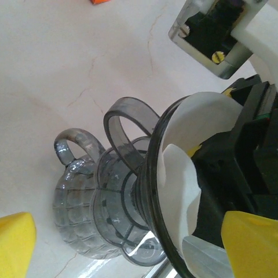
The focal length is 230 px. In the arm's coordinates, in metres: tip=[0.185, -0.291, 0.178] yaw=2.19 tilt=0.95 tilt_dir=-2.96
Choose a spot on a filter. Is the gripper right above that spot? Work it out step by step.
Filter: at (181, 173)
Spot straight below the gripper: (44, 227)
Gap right in the picture ≈ 0.020 m
Gap up in the picture ≈ 0.020 m
Picture right, in the arm's axes = (cos(yaw), sin(yaw)) = (cos(2.19), sin(2.19)) = (-0.580, 0.814)
Picture up, in the arm's axes = (-sin(yaw), cos(yaw)) = (-0.814, -0.580)
Move = gap right × picture right + gap up × picture up = 0.020 × (-0.580, 0.814) + 0.020 × (-0.814, -0.580) = (-0.028, 0.005) m
New position = tip + move = (0.185, -0.291) + (-0.028, 0.005) = (0.157, -0.286) m
Length of the move = √((-0.028)² + 0.005²) = 0.028 m
Lined up (within 0.02 m)? 0.028 ≥ 0.02, so no
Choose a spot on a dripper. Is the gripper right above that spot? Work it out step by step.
Dripper: at (154, 152)
Spot straight below the gripper: (44, 227)
Gap right in the picture ≈ 0.008 m
Gap up in the picture ≈ 0.031 m
Picture right, in the arm's axes = (cos(yaw), sin(yaw)) = (cos(2.19), sin(2.19)) = (-0.580, 0.814)
Picture up, in the arm's axes = (-sin(yaw), cos(yaw)) = (-0.814, -0.580)
Move = gap right × picture right + gap up × picture up = 0.008 × (-0.580, 0.814) + 0.031 × (-0.814, -0.580) = (-0.030, -0.011) m
New position = tip + move = (0.185, -0.291) + (-0.030, -0.011) = (0.155, -0.302) m
Length of the move = √((-0.030)² + (-0.011)²) = 0.032 m
Lined up (within 0.02 m)? 0.032 ≥ 0.02, so no
